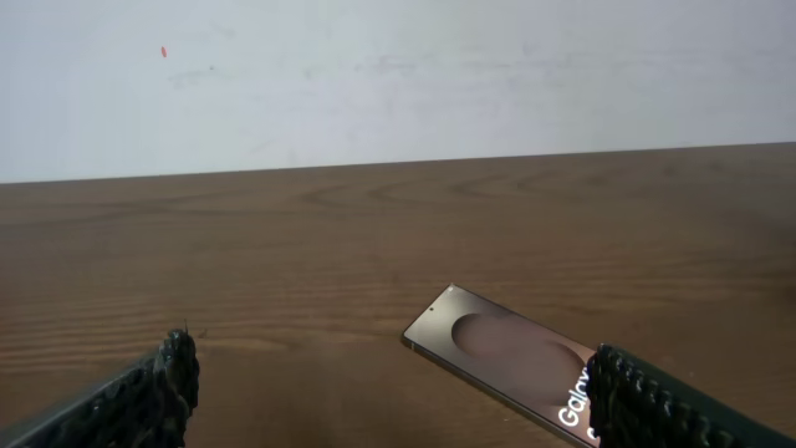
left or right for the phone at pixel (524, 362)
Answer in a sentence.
To reach the phone at pixel (524, 362), the hand has to go right.
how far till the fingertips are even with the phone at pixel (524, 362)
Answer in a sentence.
For the fingertips to be even with the phone at pixel (524, 362), the arm must advance 14.6 cm.
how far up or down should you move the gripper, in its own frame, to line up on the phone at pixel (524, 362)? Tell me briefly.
Move the gripper 14.4 cm down.
